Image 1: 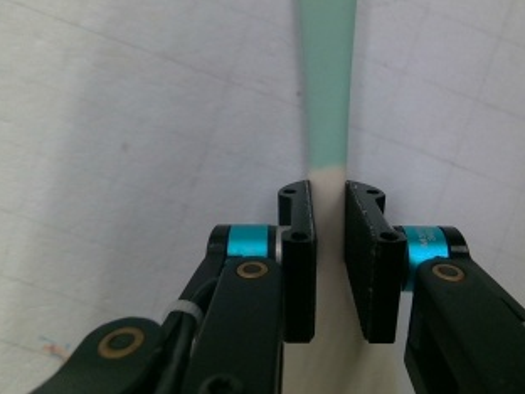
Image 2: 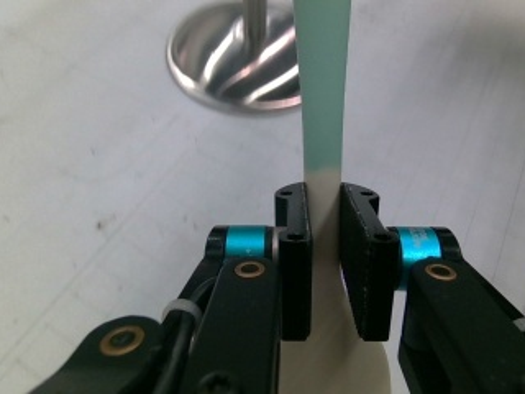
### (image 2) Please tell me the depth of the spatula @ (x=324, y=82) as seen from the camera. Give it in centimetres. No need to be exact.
Close to 9 cm.

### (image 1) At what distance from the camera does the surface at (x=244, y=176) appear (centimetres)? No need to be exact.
Its depth is about 11 cm.

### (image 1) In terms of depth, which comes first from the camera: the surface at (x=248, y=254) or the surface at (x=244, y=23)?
The surface at (x=248, y=254).

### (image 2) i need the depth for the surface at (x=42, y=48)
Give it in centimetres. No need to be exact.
Depth: 30 cm.

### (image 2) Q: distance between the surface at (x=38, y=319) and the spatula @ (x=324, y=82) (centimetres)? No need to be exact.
Just about 20 cm.

